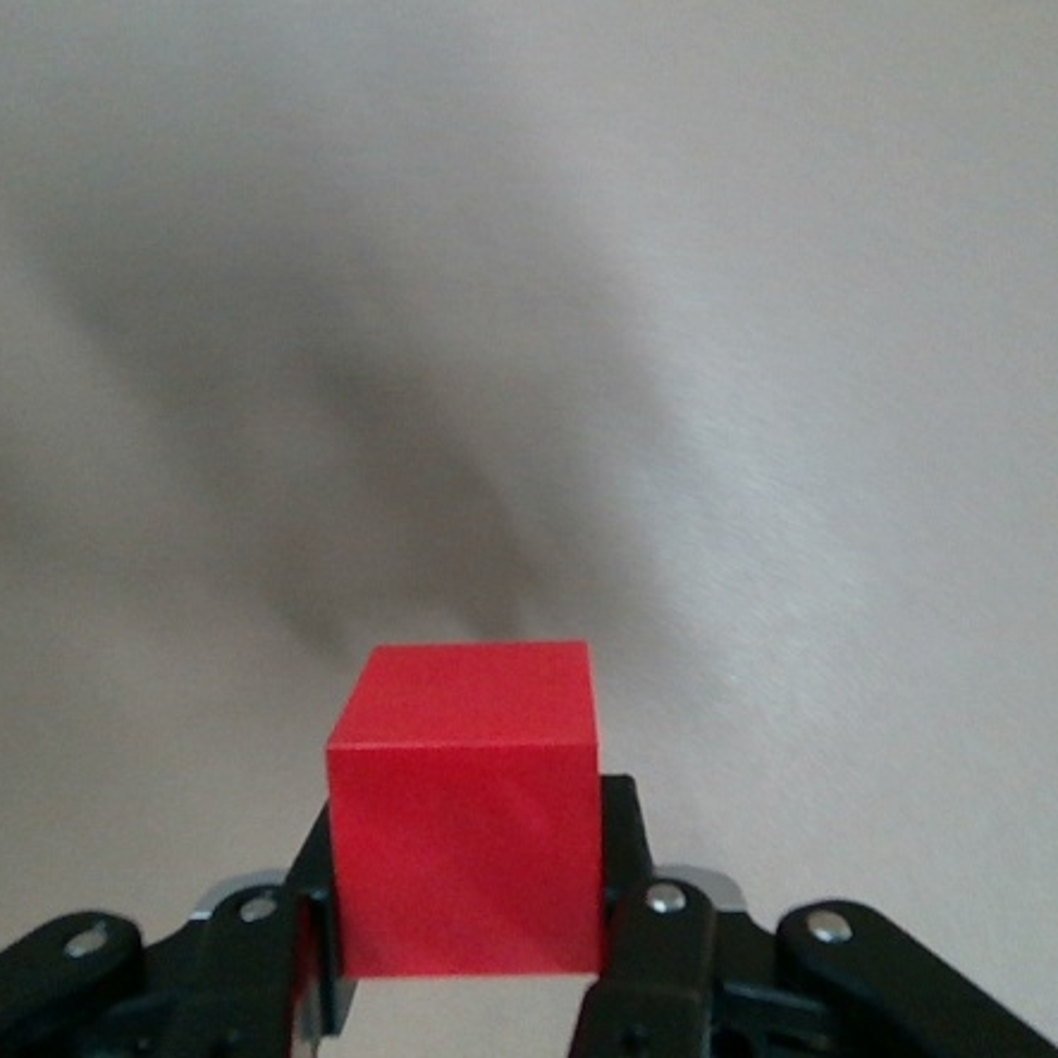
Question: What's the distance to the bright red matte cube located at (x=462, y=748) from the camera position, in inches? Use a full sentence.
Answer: The depth of the bright red matte cube located at (x=462, y=748) is 4.9in.

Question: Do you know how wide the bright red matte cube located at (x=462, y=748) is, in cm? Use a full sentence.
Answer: To grasp the bright red matte cube located at (x=462, y=748), the gripper must open about 3.7cm.

